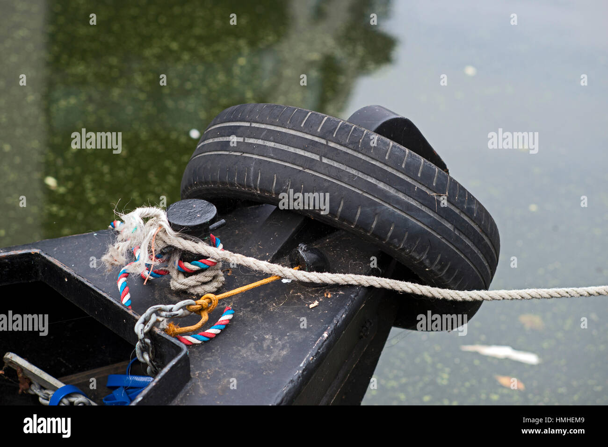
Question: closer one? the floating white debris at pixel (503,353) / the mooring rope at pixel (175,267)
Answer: The mooring rope is nearer.

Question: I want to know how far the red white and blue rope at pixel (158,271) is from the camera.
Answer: Looks like 160.6 centimeters.

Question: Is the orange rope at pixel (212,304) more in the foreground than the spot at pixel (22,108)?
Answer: yes

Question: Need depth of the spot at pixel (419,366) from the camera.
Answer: Its depth is about 219.2 centimeters.

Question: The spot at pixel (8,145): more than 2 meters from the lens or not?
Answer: yes

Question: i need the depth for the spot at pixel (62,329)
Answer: Estimated at 176.7 centimeters.

